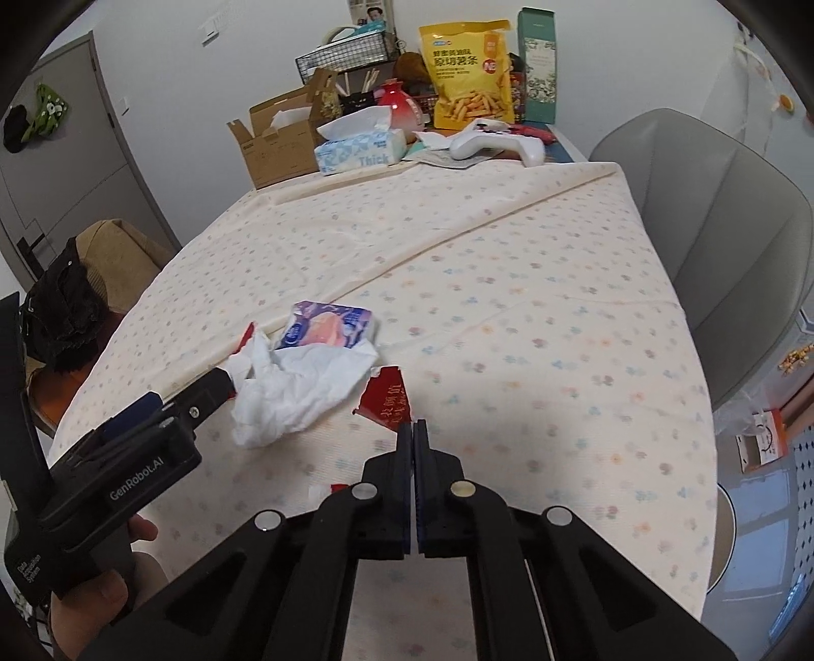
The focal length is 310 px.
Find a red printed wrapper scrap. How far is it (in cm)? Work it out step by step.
Position in the image: (385, 400)
Opposite edges: (378, 424), (401, 371)
Size in pixels = √((401 - 378)² + (424 - 371)²) = 58 px
Physical size ≈ 2.5 cm
Depth = focal length · physical size / size in pixels = 310 · 2.5 / 58 = 13.4 cm
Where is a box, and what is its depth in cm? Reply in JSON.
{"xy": [274, 142], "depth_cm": 45.8}
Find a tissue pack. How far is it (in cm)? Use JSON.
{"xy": [325, 325], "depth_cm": 21.8}
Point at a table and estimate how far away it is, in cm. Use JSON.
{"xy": [559, 316], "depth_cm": 21.6}
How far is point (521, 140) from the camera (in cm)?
37.7
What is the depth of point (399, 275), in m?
0.270
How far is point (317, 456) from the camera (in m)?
0.180
